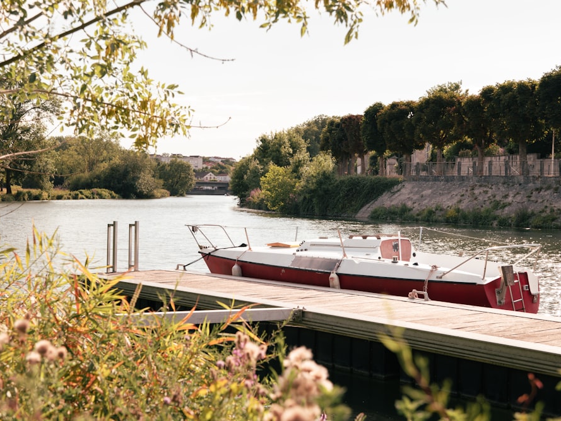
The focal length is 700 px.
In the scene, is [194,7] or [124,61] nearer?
[194,7]

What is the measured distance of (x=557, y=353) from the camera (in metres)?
7.81

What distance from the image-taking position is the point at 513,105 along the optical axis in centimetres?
5062

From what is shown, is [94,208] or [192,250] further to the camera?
[94,208]

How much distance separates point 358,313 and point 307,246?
5.38 meters

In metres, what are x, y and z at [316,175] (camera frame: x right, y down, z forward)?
(3.35, -3.29, 65.31)

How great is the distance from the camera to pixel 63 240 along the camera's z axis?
3374 centimetres

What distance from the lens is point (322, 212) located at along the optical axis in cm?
6322

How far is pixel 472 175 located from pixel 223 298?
4623 cm

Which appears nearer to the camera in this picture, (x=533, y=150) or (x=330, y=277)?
(x=330, y=277)

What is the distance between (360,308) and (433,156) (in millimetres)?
63768

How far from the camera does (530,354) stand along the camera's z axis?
803 cm

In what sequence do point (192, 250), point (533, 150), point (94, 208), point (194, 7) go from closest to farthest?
point (194, 7)
point (192, 250)
point (533, 150)
point (94, 208)

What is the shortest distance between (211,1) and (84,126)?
1559 mm

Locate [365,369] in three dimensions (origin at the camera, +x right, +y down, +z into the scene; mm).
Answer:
(1278, 2387, 10529)

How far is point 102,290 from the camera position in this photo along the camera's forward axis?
14.1ft

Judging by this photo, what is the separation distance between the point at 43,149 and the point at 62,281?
1073mm

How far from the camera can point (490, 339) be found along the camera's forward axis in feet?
27.8

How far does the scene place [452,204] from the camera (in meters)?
52.1

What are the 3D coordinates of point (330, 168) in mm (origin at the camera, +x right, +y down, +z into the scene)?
(4774, -3940, 66334)

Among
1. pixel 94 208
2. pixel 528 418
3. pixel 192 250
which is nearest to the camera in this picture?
pixel 528 418

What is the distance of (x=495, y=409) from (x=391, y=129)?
56.1m

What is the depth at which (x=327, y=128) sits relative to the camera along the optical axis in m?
78.3
